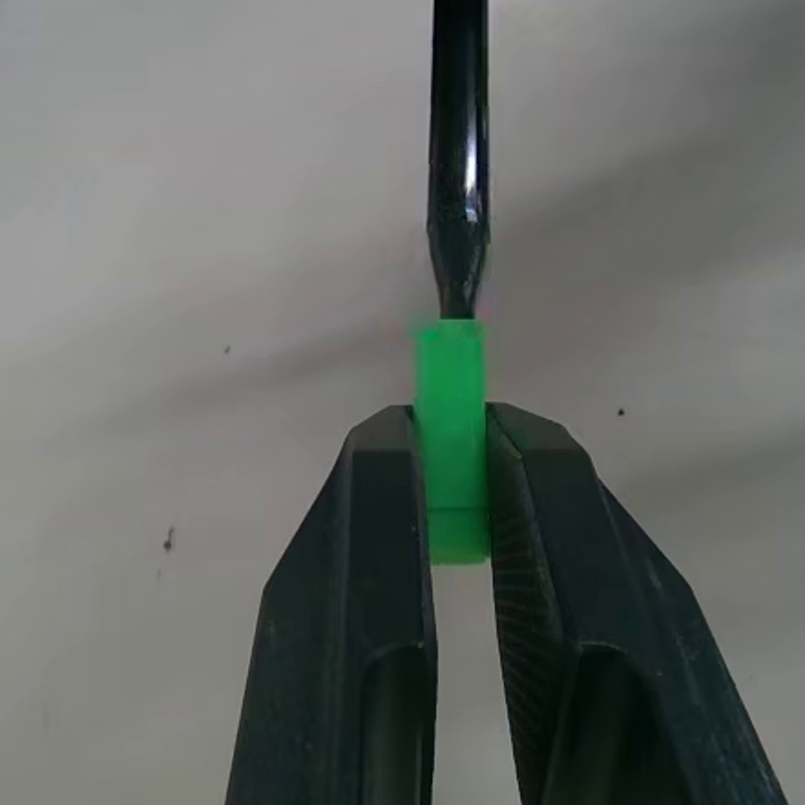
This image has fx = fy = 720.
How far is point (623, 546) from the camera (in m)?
0.07
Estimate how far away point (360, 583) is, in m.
0.06
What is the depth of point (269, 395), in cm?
20.6
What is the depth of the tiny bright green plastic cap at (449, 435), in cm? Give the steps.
Actual size ≈ 3.3 cm
Endpoints: (447, 320), (452, 562)
Size in pixels = sqrt((452 - 447)^2 + (562 - 320)^2) = 242 px
Distance from the camera = focal length * actual size / size in pixels = 720 * 3.3 / 242 = 9.8 cm
